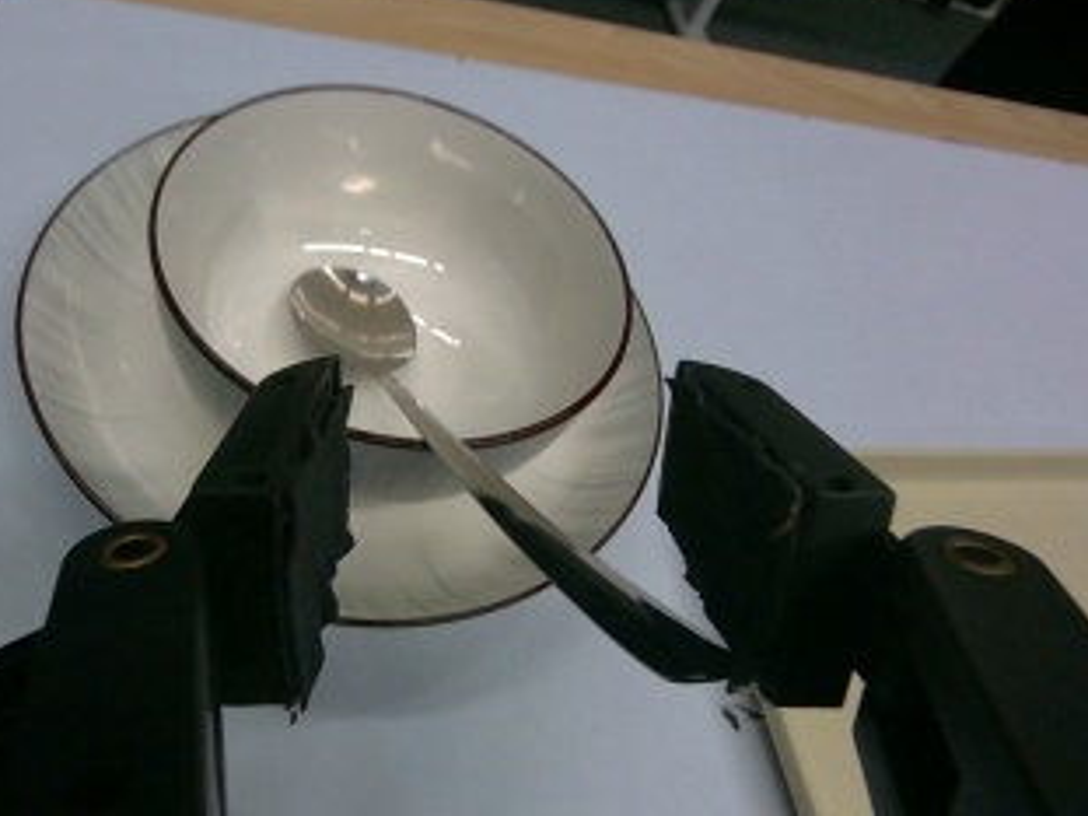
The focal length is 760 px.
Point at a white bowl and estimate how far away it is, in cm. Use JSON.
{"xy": [362, 176], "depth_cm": 21.4}
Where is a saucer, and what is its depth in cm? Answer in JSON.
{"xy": [134, 404], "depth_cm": 20.5}
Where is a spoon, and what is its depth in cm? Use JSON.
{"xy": [351, 316], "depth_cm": 22.2}
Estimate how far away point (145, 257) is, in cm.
22.9
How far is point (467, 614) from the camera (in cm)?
17.5
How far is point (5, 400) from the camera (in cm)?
20.8
